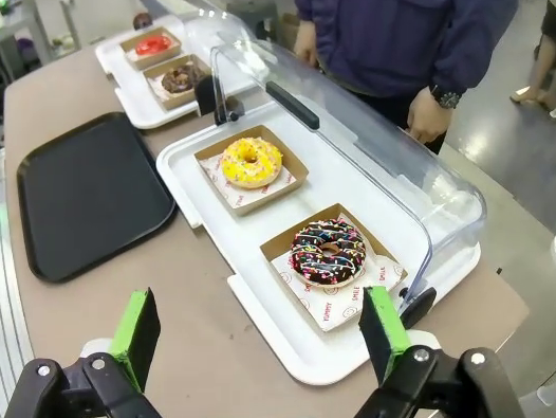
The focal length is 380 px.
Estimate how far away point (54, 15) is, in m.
2.55
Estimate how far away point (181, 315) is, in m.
0.45
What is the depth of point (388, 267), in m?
0.45
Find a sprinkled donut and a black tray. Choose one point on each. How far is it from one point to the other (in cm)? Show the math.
Sprinkled donut: pixel (327, 250), depth ≈ 45.9 cm
Black tray: pixel (94, 194), depth ≈ 59.4 cm
Offset across the image ≈ 37.9 cm
Depth offset = 59.4 - 45.9 = 13.5 cm
Distance = √(offset across the image² + depth offset²) = √(37.9² + 13.5²) = 40.2 cm
